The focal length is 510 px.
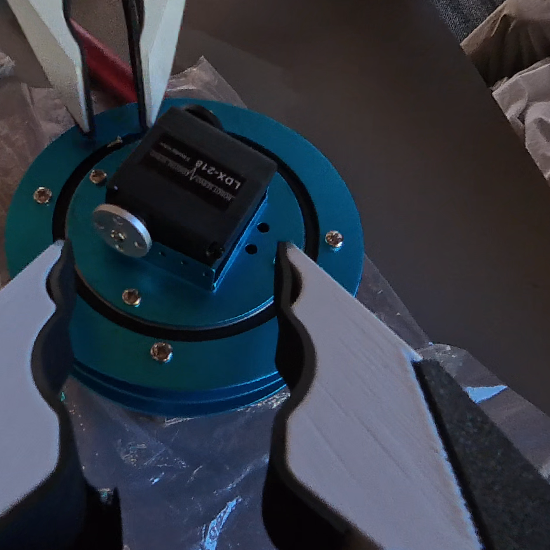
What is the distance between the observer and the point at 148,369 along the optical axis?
0.143 meters

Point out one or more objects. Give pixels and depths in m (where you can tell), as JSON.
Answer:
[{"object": "clear plastic bag", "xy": [167, 476]}, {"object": "black servo", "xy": [192, 193], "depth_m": 0.150}, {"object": "dark table", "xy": [397, 80], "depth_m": 0.355}]

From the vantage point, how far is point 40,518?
62 millimetres

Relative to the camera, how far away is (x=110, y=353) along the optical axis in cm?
14.3

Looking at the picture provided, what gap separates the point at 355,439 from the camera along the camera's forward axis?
7.9 centimetres

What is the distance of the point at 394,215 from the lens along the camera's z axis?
0.293 metres

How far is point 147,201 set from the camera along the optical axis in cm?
14.4

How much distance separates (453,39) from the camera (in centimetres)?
38.9

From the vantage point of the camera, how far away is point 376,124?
32.9cm
